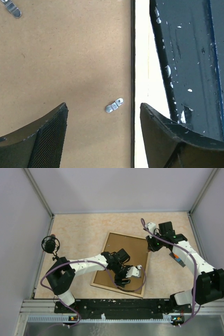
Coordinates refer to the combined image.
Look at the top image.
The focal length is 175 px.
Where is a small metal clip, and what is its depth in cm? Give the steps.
Location: (114, 105)
Opposite edges: (106, 111), (123, 100)
Size in pixels = √((123 − 106)² + (111 − 100)²) = 20 px
Actual size ≈ 2.4 cm
Depth = focal length × actual size ÷ size in pixels = 175 × 2.4 ÷ 20 = 21.0 cm
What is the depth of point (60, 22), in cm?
17.0
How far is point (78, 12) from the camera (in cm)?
17.2
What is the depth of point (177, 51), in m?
0.203
